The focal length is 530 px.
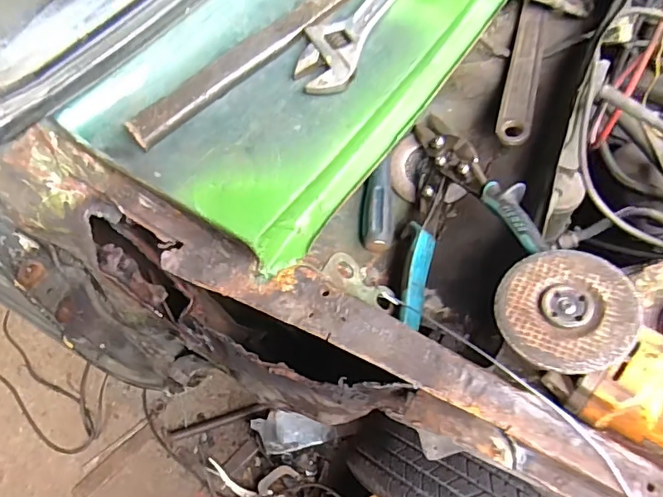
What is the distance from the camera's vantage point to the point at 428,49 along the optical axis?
0.415 m

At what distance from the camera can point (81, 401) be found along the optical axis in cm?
129.8

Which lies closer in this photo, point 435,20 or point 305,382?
point 435,20

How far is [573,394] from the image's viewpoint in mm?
342

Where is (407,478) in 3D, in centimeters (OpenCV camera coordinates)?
(10.7, 32.6, 72.6)

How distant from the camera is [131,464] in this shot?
1.236 metres

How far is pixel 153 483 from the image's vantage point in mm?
1217

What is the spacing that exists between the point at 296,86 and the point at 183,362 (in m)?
0.509

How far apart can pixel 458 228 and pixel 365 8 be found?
0.199 m

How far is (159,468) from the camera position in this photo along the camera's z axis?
48.48 inches

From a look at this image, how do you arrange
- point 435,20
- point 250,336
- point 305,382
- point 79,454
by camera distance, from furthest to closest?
point 79,454, point 250,336, point 305,382, point 435,20

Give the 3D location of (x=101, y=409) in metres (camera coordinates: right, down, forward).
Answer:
(-0.573, 0.404, 1.283)

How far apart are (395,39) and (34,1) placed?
0.824 feet

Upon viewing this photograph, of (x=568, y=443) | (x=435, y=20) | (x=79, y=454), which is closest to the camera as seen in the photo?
(x=568, y=443)

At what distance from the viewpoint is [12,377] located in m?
1.337

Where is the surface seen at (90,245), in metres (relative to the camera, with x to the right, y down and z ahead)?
(-0.190, -0.001, 0.416)

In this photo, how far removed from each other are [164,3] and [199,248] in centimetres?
17.4

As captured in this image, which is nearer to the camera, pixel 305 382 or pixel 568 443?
pixel 568 443

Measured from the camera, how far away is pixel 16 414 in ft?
4.255

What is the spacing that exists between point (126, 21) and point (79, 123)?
78 mm

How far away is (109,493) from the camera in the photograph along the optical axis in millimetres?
1211

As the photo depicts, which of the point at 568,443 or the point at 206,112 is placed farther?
the point at 206,112

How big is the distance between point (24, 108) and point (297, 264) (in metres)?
0.216
